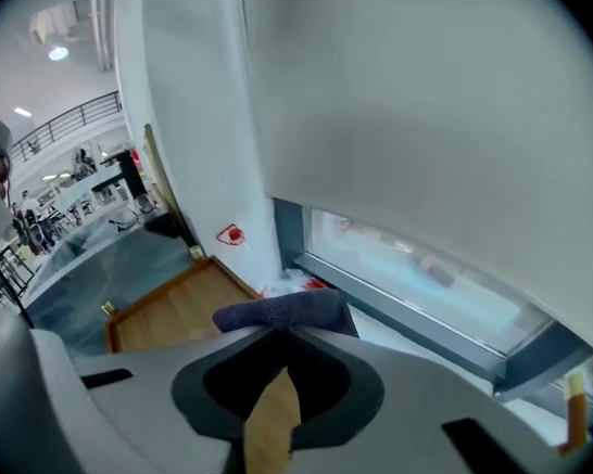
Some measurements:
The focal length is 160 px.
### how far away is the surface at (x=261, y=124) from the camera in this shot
Somewhere near 13.3 inches.

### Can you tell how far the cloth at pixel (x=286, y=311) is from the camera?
Roughly 3.9 inches.

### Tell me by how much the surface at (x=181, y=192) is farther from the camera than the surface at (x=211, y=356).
It's 9.7 inches farther away.

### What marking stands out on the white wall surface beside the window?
A small red outlined shape

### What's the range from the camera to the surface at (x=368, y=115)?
It's 7.8 inches away.

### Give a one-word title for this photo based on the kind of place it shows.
Indoors

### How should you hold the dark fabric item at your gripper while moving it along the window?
Keep a firm, steady grip on it and move gently so it doesn't slip or knock against the frame.

